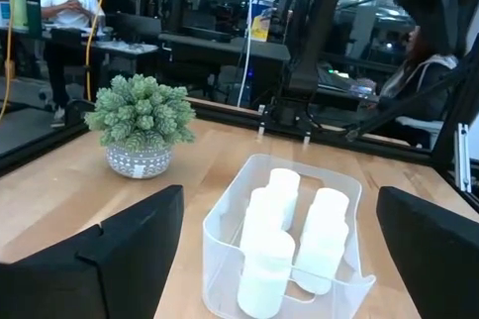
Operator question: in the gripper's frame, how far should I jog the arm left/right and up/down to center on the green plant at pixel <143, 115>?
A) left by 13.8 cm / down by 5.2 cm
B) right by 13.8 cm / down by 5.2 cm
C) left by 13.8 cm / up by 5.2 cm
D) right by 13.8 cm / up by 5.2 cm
A)
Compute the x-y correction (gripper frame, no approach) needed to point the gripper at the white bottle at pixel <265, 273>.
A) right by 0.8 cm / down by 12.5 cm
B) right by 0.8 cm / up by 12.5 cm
A)
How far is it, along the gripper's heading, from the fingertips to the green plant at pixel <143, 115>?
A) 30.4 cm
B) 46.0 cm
A)
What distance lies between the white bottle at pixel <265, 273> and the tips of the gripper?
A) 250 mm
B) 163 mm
B)
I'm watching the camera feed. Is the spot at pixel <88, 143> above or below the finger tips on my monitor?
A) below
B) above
B)
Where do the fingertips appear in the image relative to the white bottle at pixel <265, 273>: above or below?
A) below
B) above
B)
